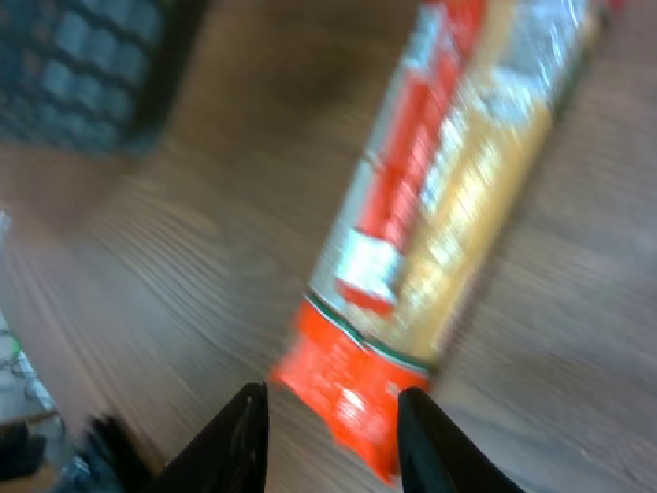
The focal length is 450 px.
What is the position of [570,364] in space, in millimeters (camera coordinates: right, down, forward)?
(105, 51, 190)

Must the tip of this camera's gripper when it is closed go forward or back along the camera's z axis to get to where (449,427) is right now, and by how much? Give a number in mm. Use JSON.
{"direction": "back", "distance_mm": 23}

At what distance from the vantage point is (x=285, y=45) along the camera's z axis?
0.331m

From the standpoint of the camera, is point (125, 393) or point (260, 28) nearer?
point (260, 28)

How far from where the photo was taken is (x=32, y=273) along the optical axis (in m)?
0.556

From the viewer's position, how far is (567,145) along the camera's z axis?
203 millimetres

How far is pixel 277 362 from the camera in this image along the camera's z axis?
0.956 feet

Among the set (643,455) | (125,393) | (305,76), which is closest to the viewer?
(643,455)

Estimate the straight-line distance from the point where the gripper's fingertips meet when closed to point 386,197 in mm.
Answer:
131

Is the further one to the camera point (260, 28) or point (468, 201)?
point (260, 28)

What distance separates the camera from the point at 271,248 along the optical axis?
0.309 m

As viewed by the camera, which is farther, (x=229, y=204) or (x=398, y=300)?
(x=229, y=204)

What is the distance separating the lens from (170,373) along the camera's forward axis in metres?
0.359

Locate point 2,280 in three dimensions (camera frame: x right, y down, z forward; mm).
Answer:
(-450, 46, 616)

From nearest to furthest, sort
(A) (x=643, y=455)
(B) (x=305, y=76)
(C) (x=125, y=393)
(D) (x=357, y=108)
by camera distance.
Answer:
(A) (x=643, y=455)
(D) (x=357, y=108)
(B) (x=305, y=76)
(C) (x=125, y=393)

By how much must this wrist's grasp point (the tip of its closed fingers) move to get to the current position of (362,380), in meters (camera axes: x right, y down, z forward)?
(0.015, 0.031, 0.123)

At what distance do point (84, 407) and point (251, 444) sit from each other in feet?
1.434

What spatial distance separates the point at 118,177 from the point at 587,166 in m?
0.423

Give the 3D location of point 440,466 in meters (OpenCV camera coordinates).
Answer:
(0.016, 0.030, 0.061)

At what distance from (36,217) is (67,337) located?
0.634ft

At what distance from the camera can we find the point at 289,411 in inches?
10.99

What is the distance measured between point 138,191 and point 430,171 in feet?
1.059

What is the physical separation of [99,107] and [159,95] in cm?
5.7

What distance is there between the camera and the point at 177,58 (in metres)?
0.399

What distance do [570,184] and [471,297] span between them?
7.0 cm

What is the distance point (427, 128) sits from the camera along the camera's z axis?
20.1 centimetres

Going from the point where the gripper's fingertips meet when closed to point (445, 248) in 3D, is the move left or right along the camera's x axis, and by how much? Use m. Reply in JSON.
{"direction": "right", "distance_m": 0.052}
